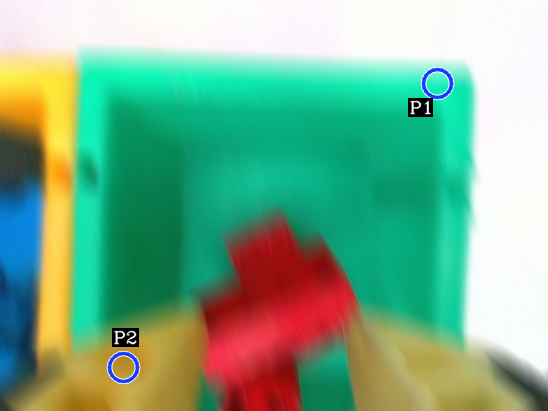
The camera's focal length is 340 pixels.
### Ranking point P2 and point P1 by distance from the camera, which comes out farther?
point P1

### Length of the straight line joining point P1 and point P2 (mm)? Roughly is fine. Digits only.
113

